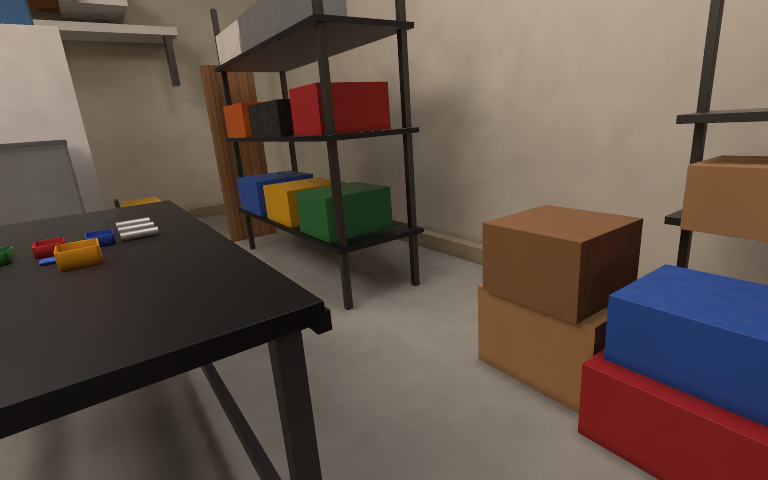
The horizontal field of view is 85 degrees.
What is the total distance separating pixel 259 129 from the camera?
9.406ft

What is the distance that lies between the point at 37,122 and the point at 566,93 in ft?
11.87

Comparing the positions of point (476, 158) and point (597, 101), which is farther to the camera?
point (476, 158)

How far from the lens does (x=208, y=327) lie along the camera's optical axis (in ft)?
2.17

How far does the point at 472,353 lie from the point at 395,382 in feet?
1.29

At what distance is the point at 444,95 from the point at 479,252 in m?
1.17

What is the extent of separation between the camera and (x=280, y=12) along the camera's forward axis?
2.33 metres

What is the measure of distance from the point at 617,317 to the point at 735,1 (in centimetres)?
142.8

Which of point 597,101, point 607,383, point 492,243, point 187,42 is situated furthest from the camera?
point 187,42

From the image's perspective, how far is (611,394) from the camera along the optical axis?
1.25 m

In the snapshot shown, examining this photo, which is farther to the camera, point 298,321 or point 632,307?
point 632,307

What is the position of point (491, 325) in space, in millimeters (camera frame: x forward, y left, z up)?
(1718, -442, -352)

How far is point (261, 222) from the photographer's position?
164.41 inches

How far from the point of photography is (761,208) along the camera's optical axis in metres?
1.25

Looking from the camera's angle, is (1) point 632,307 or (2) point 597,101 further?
(2) point 597,101

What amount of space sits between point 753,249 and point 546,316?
1.07 m

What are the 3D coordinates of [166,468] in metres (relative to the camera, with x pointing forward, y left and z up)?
(1.357, 0.707, -0.742)

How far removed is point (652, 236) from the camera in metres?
2.10

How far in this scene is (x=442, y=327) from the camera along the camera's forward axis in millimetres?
2127

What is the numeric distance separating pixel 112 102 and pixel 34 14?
974 millimetres

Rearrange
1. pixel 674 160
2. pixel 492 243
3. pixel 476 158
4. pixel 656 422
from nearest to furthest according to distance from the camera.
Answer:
pixel 656 422 → pixel 492 243 → pixel 674 160 → pixel 476 158

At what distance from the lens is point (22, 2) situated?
2.97 m

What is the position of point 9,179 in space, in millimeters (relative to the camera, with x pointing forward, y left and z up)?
(2509, 2249, 363)
